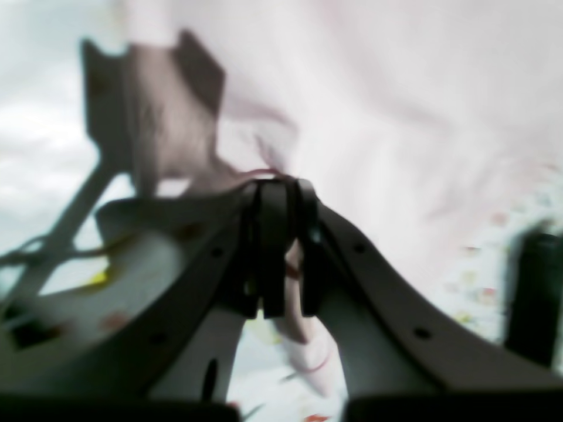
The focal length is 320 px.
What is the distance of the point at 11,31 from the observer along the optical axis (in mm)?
97

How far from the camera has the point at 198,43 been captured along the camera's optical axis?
0.401ft

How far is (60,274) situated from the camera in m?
0.12

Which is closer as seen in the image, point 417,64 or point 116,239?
point 116,239

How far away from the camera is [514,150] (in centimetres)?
24.7

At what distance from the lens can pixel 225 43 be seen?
0.416 feet

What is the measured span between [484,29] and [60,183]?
24.1 cm

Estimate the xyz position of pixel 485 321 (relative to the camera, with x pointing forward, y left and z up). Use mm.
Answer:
(300, -193, -105)

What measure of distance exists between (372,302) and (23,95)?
0.396 ft

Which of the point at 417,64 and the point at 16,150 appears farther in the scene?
the point at 417,64

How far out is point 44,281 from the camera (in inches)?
4.69

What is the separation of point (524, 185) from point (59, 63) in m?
0.33

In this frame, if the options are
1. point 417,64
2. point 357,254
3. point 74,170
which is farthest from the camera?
point 417,64

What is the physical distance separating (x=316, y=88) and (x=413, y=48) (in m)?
0.07

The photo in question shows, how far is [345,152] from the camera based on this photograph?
0.17 metres

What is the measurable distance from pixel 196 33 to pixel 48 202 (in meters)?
0.08

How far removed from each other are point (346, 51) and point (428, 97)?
6.6 centimetres

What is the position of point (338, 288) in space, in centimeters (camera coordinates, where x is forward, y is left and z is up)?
(7.9, -1.4, -1.9)

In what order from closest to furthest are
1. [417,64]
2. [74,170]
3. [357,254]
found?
[357,254]
[74,170]
[417,64]

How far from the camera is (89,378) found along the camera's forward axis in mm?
49

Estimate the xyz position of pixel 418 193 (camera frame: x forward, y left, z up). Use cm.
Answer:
(20.3, -8.7, 1.1)

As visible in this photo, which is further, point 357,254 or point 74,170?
point 74,170

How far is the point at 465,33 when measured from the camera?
0.614 ft
